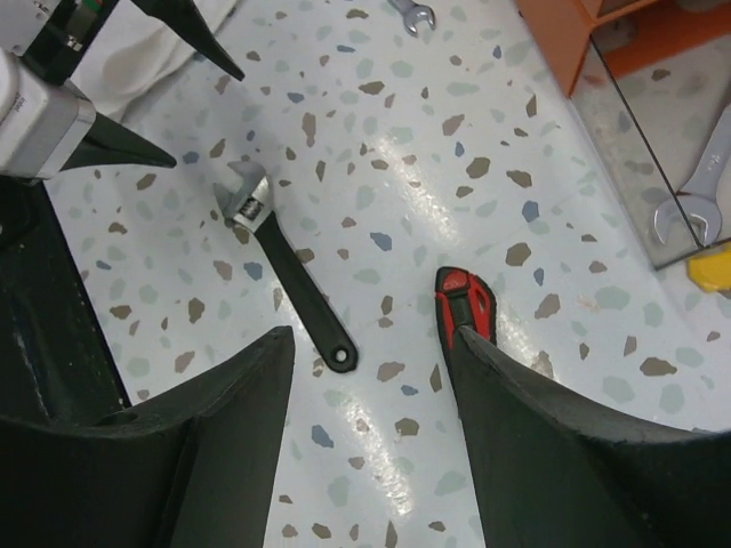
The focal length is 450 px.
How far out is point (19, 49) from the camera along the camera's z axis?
0.16 metres

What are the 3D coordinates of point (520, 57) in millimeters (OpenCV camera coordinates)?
(111, -170, 339)

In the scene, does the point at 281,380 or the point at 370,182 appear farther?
the point at 370,182

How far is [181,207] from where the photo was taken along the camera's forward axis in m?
0.38

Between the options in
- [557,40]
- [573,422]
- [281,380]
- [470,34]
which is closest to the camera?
[573,422]

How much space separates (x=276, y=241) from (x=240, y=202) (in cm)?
4.4

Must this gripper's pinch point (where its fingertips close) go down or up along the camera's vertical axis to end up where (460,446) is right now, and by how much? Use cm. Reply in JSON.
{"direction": "down", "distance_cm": 9.1}

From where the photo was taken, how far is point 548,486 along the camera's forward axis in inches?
2.64

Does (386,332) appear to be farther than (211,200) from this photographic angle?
No

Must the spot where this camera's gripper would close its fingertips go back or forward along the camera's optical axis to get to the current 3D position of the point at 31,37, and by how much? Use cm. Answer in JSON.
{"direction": "forward", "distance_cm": 1.9}

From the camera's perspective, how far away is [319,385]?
321mm

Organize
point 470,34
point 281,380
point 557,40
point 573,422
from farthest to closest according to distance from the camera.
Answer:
point 470,34
point 557,40
point 281,380
point 573,422

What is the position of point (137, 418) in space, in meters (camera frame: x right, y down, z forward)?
(-0.039, 0.023, 0.073)

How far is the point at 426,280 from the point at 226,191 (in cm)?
18.1

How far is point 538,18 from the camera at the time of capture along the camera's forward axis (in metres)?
0.31

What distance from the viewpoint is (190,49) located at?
1.310 ft

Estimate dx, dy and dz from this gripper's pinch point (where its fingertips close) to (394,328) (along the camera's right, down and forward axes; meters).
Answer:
(0.016, 0.015, 0.169)

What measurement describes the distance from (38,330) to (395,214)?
316 mm

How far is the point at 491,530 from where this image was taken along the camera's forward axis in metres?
0.10

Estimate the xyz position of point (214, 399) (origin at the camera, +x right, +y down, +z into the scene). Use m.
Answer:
(-0.031, 0.022, 0.085)

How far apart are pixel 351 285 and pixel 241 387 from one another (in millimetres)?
239

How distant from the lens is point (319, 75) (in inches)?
14.69

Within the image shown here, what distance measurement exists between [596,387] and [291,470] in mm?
211

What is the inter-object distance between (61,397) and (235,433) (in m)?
0.35

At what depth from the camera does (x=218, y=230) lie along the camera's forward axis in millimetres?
363

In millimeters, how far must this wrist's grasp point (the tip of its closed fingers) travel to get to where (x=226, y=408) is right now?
71
